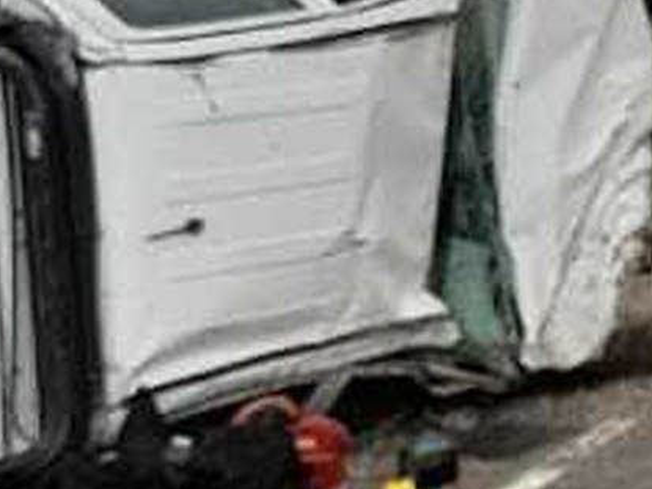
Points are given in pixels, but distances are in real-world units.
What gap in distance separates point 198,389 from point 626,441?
4.55 feet

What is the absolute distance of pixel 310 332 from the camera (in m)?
7.70

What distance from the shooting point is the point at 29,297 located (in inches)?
281

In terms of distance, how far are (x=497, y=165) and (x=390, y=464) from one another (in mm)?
1261

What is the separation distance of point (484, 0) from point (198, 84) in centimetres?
159

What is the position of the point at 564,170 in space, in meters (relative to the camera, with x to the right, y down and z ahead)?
(0.82, -0.25, 8.49)

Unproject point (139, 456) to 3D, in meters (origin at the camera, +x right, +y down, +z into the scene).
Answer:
(-0.50, 0.57, 6.76)

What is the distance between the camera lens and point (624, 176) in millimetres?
8910

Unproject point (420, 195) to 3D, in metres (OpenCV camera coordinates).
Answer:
(0.31, -0.16, 8.16)

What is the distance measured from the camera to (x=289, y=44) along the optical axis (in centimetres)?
755

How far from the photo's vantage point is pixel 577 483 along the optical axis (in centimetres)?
716

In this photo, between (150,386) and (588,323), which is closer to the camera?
(150,386)

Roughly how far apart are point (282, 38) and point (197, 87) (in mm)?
418

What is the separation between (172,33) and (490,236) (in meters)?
1.63

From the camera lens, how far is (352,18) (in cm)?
781

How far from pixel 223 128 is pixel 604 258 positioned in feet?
6.33

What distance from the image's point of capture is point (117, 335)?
7096 millimetres

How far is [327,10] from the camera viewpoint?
306 inches

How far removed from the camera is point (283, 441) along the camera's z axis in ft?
20.7
